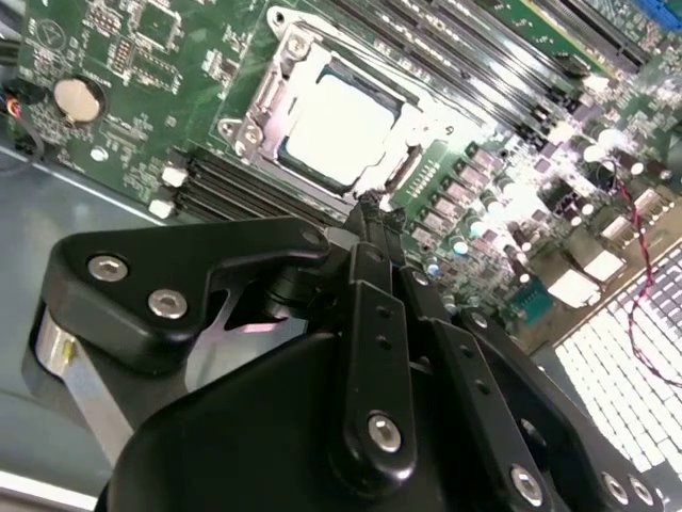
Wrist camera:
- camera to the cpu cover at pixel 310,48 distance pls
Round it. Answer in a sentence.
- In this image, the depth of the cpu cover at pixel 310,48 is roughly 18 centimeters.
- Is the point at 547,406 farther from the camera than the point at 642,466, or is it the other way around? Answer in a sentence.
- Comparing how far the point at 547,406 and the point at 642,466 are from the camera, the farther is the point at 642,466.
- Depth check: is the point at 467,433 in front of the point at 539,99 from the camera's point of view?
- Yes
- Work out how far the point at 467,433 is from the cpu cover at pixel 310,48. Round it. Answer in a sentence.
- The segment joining the point at 467,433 and the cpu cover at pixel 310,48 has a length of 17 centimeters.
